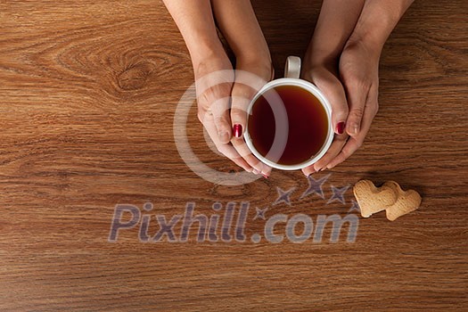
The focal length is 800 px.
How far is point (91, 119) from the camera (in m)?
0.974
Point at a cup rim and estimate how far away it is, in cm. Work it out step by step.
Pixel: (322, 102)
Endpoints: (284, 169), (299, 78)
Apparent size = sqrt((299 - 284)**2 + (169 - 78)**2) = 92 px
Real size ~ 10.0 cm
Depth = focal length * real size / apparent size = 800 * 10.0 / 92 = 87.0 cm
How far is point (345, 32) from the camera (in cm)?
95.6
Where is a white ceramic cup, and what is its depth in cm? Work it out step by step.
Pixel: (283, 117)
Endpoints: (283, 169), (294, 56)
Apparent size = sqrt((294 - 283)**2 + (169 - 56)**2) = 114 px
Real size ~ 12.5 cm
Depth = focal length * real size / apparent size = 800 * 12.5 / 114 = 87.7 cm
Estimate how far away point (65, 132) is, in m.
0.973
